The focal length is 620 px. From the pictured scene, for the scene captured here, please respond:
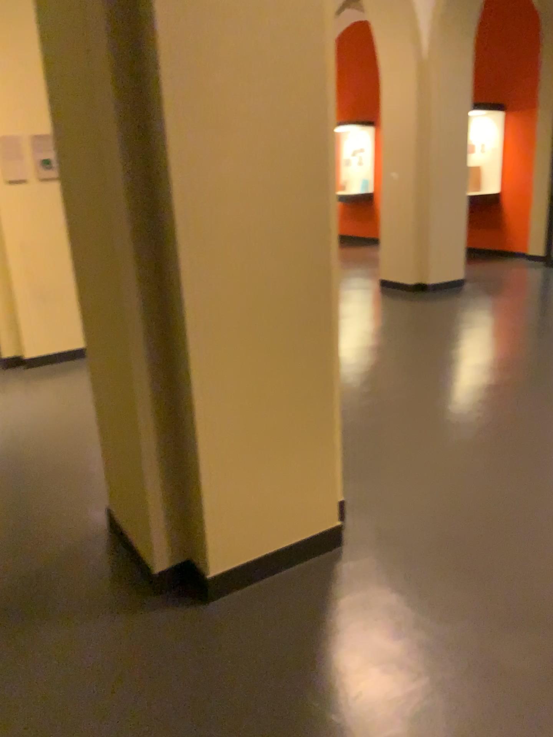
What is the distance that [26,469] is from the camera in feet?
10.3

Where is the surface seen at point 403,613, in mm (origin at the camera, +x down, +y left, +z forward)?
(816, -413, 1999)

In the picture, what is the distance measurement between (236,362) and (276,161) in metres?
0.63

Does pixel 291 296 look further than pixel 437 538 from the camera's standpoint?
No

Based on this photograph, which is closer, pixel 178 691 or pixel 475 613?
pixel 178 691

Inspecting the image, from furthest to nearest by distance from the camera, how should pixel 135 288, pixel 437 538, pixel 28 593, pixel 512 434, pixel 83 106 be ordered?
pixel 512 434 → pixel 437 538 → pixel 28 593 → pixel 135 288 → pixel 83 106

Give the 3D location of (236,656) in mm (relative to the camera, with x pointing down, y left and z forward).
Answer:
(888, 117, 1859)

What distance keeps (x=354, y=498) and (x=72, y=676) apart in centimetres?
134

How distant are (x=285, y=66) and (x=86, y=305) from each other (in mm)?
944

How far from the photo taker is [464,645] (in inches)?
73.1

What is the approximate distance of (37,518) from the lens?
8.80ft

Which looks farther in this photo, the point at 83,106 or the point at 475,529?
the point at 475,529

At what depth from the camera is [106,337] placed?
78.3 inches

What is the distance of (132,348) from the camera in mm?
1907

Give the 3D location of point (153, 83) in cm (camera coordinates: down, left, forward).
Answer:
(-74, 33, 165)

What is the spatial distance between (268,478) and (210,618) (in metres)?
0.49

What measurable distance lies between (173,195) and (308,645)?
1392 mm

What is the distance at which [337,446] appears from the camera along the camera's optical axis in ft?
7.50

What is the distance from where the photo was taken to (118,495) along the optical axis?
2.28 meters

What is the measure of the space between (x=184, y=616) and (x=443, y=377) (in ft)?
8.72

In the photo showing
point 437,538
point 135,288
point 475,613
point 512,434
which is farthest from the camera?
point 512,434

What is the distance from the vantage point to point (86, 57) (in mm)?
1646

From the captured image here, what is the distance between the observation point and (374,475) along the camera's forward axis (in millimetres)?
2924
